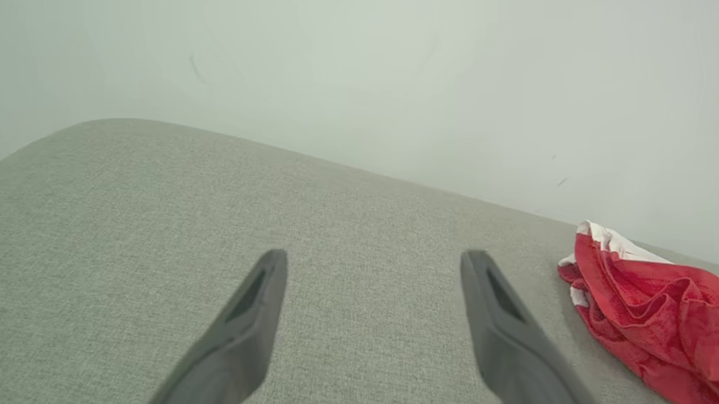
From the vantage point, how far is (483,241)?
406 millimetres

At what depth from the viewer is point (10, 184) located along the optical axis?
0.341m

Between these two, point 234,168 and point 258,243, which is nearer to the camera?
point 258,243

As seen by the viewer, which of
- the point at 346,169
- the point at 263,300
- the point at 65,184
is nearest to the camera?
the point at 263,300

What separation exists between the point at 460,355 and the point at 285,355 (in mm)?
111

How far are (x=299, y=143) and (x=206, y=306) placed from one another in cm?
41.8

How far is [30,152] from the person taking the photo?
0.397m

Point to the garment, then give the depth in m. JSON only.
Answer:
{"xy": [679, 338], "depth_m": 0.279}

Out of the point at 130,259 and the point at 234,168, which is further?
the point at 234,168

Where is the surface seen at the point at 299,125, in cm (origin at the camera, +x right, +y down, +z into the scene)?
(-8.8, -11.2, 64.1)

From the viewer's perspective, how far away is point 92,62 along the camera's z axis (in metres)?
0.613

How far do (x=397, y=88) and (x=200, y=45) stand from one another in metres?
0.272

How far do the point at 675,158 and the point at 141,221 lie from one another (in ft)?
2.322

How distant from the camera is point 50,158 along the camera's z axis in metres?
0.383

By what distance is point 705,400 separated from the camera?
0.903ft

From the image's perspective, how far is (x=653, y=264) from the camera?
1.028 feet

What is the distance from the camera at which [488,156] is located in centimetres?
64.9

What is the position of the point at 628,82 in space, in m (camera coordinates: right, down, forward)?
(0.365, -0.164, 0.587)
